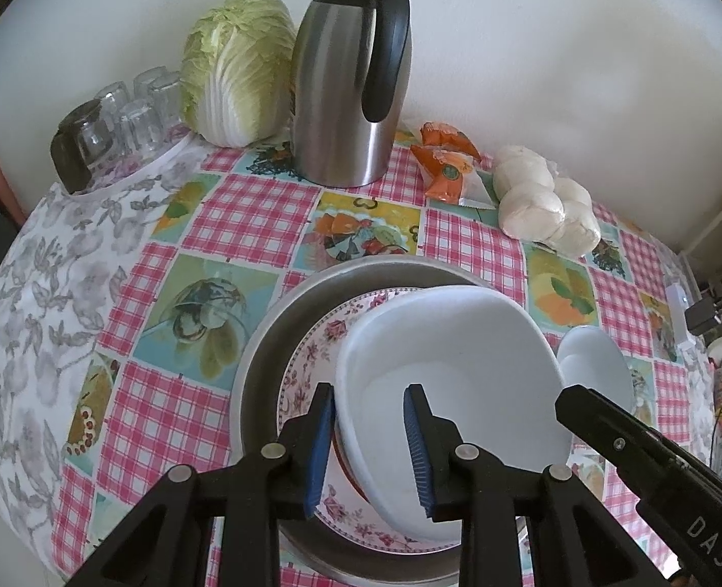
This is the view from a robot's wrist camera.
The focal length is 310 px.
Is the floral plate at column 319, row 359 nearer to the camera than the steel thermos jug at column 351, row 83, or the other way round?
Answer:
floral plate
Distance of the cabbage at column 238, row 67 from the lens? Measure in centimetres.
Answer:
25.0
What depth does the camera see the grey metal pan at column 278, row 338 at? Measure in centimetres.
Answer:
19.2
